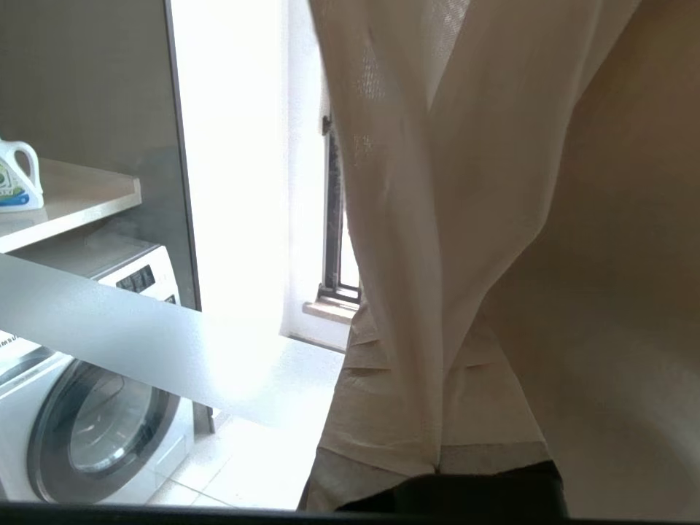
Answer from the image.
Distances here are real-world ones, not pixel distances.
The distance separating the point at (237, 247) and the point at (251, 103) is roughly 0.5 meters.
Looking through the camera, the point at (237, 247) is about 1.7 meters away.
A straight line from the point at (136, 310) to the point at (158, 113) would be 1.1 meters long.
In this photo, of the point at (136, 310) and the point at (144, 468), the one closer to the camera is the point at (136, 310).
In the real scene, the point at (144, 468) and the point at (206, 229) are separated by 0.7 meters, point to point.
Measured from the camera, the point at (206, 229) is 1.5 meters away.
